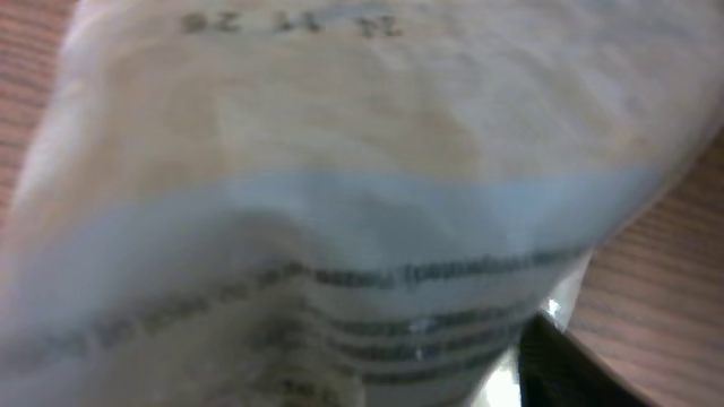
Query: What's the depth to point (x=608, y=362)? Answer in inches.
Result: 4 in.
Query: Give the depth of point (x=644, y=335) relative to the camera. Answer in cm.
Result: 10 cm.
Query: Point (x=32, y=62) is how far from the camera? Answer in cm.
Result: 9 cm.
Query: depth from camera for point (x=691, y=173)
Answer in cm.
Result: 9 cm.
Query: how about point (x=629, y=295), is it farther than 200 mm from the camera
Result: No.
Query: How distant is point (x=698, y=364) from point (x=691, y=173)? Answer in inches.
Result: 2 in.
